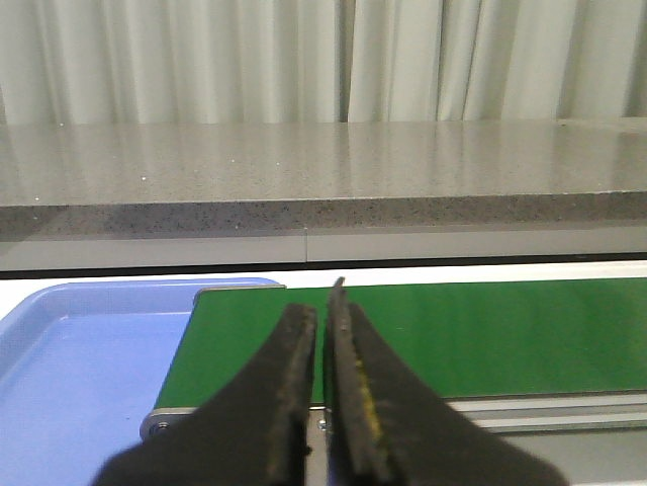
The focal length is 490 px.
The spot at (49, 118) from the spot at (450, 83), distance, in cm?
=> 95
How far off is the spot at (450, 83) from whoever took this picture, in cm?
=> 119
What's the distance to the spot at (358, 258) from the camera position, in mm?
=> 635
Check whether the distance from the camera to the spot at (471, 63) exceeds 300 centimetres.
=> No.
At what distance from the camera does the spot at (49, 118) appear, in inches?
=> 46
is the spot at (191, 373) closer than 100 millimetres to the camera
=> No.
